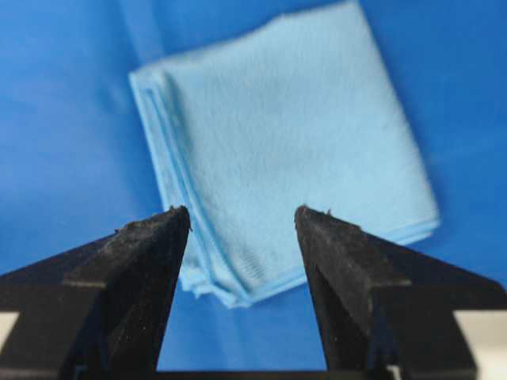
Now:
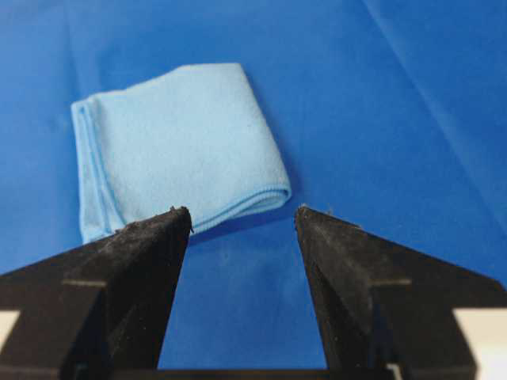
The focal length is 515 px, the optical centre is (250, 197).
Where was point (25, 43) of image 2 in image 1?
out of view
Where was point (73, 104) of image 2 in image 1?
[132, 74]
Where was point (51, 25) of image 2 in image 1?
out of view
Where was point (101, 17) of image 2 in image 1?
out of view
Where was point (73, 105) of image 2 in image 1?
[133, 78]
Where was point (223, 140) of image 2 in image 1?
[347, 147]
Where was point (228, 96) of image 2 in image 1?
[350, 74]
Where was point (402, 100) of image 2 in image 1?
out of view
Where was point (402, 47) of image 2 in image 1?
out of view
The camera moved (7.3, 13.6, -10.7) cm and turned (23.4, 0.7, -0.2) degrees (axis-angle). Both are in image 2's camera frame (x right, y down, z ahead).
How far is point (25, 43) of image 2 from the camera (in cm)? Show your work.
Match in image 1: out of view, so can't triangulate
Depth ≈ 49.9 cm
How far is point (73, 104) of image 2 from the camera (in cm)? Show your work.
Match in image 1: (132, 74)
Lens distortion: small
With the camera's turn undone = (132, 74) rotated by (-23.4, -0.7, 0.2) degrees = (127, 287)
Parallax in y = 287 - 104 = 183 px
Pixels from centre = 287 - 197 = 90 px
Depth = (focal length × move down - pixels from centre × move ahead) / parallax = (515 × 13.6 - 90 × (-10.7)) / 183 = (7004 - (-963)) / 183 = 7967 / 183 = 43.5 cm
